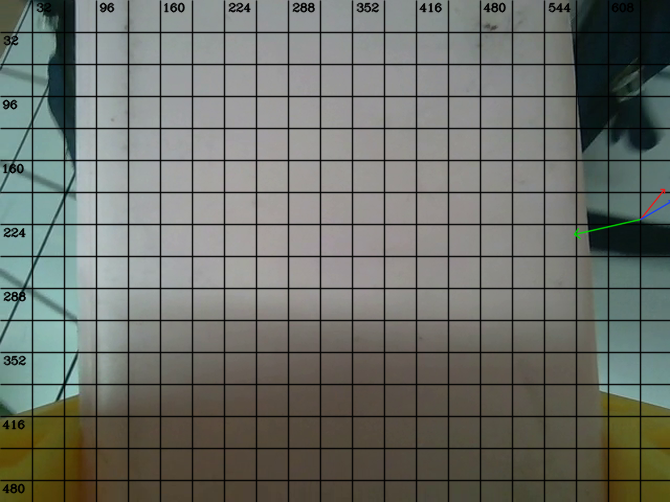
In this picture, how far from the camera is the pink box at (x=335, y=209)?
Looks like 7.0 centimeters.
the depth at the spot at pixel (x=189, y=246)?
Estimated at 6.9 centimeters.
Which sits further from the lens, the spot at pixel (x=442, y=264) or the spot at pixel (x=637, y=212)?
That would be the spot at pixel (x=637, y=212).
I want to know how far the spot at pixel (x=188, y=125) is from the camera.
7.1 centimeters or so.
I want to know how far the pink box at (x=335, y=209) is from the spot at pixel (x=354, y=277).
roughly 1.2 centimeters
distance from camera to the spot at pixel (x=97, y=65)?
Roughly 7.2 centimeters from the viewpoint.
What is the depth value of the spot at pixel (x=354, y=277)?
I'd estimate 6.9 centimeters.
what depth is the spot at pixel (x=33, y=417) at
6.8 centimeters.
